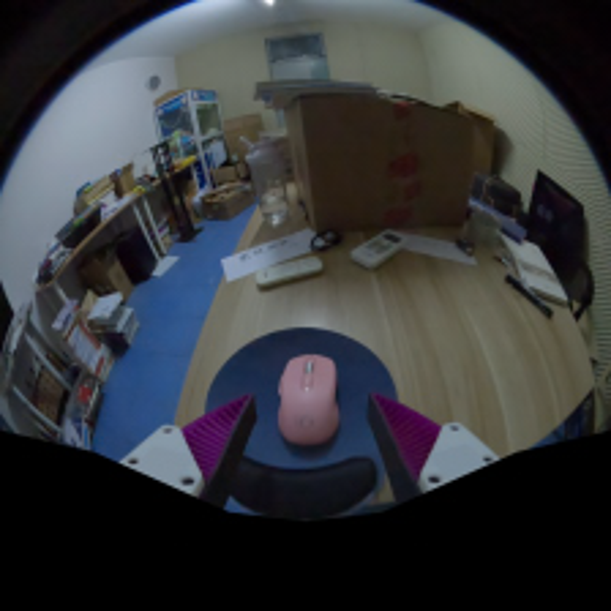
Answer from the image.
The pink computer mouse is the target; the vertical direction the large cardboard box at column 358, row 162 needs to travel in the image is down.
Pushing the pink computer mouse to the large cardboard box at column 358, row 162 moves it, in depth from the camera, farther
